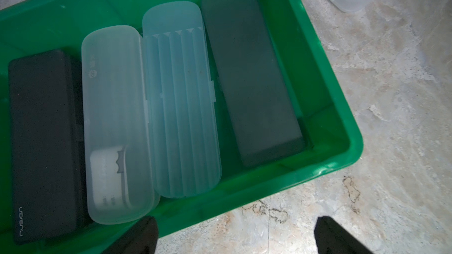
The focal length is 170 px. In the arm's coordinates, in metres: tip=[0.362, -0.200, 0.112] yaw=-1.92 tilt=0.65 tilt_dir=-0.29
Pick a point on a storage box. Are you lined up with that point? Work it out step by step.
Storage box: pixel (48, 23)
Spot straight below the gripper: (239, 202)
Error right in the image ≈ -0.206 m
Error up in the image ≈ 0.172 m
Image right, in the arm's axes = (cos(yaw), sin(yaw)) = (cos(-1.92), sin(-1.92)) = (-0.342, -0.940)
Image up, in the arm's axes = (-sin(yaw), cos(yaw)) = (0.940, -0.342)
Move = error right · image right + error up · image up = -0.206 · (-0.342, -0.940) + 0.172 · (0.940, -0.342) = (0.232, 0.135) m
New position = tip + move = (0.362, -0.200) + (0.232, 0.135) = (0.594, -0.065) m
Distance to move = √(0.232² + 0.135²) = 0.268 m
Lined up (within 0.02 m)? 0.268 ≥ 0.02, so no
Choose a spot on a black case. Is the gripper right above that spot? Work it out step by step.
Black case: pixel (50, 206)
Spot straight below the gripper: (239, 202)
Error right in the image ≈ -0.197 m
Error up in the image ≈ -0.011 m
Image right, in the arm's axes = (cos(yaw), sin(yaw)) = (cos(-1.92), sin(-1.92)) = (-0.342, -0.940)
Image up, in the arm's axes = (-sin(yaw), cos(yaw)) = (0.940, -0.342)
Move = error right · image right + error up · image up = -0.197 · (-0.342, -0.940) + (-0.011) · (0.940, -0.342) = (0.057, 0.189) m
New position = tip + move = (0.362, -0.200) + (0.057, 0.189) = (0.419, -0.011) m
Distance to move = √(0.057² + 0.189²) = 0.197 m
Lined up (within 0.02 m)? 0.197 ≥ 0.02, so no
